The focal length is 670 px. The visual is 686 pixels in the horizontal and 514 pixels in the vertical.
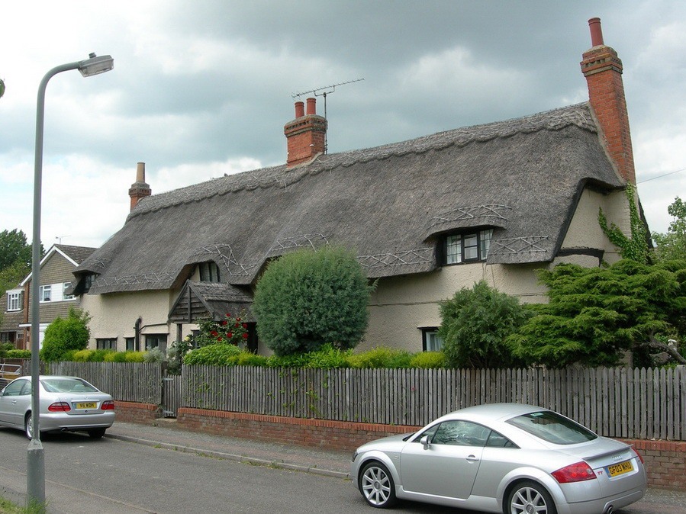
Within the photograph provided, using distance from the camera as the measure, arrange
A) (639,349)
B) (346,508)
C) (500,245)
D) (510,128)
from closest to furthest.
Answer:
(346,508) → (639,349) → (500,245) → (510,128)

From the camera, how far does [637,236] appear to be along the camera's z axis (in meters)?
16.0

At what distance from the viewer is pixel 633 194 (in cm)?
1615

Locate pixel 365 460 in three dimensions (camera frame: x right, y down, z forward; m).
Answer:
(0.31, 2.85, 9.32)

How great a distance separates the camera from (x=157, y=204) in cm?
2828

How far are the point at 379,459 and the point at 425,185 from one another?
1026 cm

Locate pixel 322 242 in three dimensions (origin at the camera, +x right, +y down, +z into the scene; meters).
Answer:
(-0.56, -0.40, 18.09)

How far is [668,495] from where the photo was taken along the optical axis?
939 cm

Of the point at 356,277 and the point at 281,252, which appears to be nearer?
the point at 356,277

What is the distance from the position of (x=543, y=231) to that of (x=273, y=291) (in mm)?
5988

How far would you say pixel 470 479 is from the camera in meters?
8.09

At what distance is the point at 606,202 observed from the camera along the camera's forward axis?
646 inches

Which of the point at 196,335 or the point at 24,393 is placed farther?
the point at 196,335

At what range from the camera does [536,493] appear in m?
7.51

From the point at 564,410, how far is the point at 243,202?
15515 mm

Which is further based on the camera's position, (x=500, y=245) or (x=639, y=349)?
(x=500, y=245)

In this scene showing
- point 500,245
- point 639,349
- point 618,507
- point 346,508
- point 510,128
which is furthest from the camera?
point 510,128

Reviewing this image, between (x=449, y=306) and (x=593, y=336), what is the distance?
8.71ft

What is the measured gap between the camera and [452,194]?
16.7 meters

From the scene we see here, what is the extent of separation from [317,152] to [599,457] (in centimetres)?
1840

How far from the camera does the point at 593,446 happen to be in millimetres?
7880

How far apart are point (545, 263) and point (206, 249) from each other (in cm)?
1142

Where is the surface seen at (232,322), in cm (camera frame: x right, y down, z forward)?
(-302, 178, 1820)
